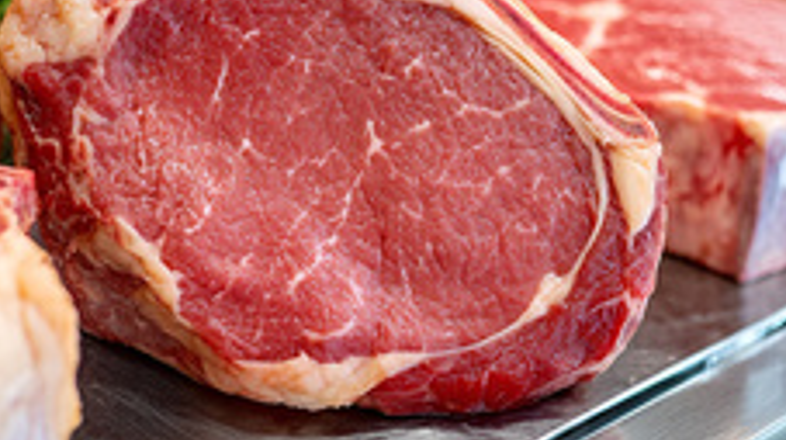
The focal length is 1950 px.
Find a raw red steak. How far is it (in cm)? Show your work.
Pixel: (327, 168)
Opposite edges: (1, 43), (652, 285)
Size in pixels = √((652 − 1)² + (285 − 43)²) = 695 px
True size ≈ 19.0 cm
Depth = focal length × true size ÷ size in pixels = 1950 × 19.0 ÷ 695 = 53.3 cm
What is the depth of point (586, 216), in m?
0.537
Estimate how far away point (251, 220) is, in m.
0.528
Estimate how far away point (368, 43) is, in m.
0.542
